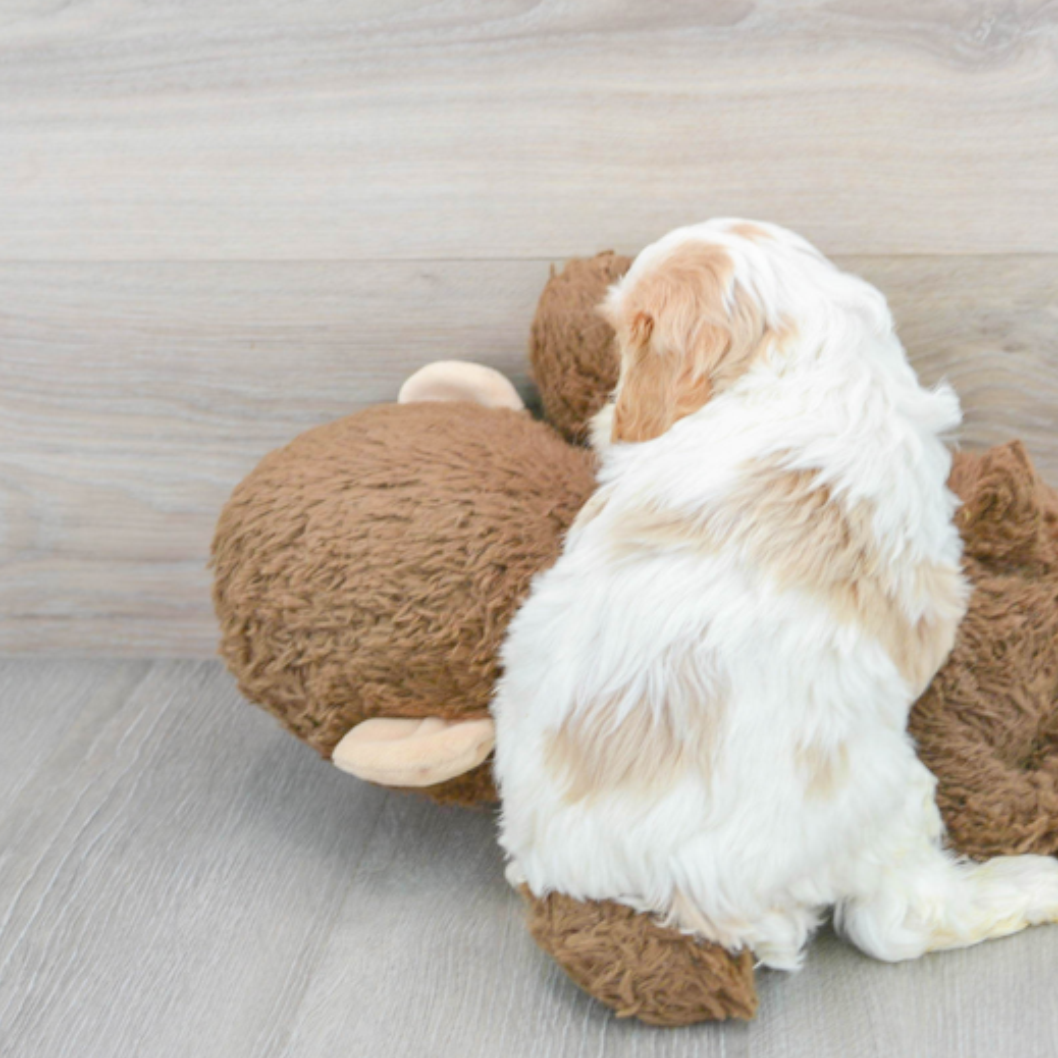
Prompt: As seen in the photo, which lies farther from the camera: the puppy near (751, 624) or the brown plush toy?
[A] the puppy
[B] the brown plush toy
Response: [B] the brown plush toy

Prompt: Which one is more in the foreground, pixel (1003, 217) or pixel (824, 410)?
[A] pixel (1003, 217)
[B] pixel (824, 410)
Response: [B] pixel (824, 410)

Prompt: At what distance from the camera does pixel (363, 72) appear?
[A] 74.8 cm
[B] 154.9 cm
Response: [A] 74.8 cm

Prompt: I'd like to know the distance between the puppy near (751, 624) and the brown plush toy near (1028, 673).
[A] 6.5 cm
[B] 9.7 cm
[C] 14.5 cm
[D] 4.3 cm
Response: [C] 14.5 cm

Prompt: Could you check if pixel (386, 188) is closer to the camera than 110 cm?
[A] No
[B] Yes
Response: [B] Yes

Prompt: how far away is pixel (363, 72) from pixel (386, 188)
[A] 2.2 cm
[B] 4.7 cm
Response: [B] 4.7 cm

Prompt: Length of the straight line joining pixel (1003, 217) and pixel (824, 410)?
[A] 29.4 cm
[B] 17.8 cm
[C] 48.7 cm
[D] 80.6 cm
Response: [B] 17.8 cm

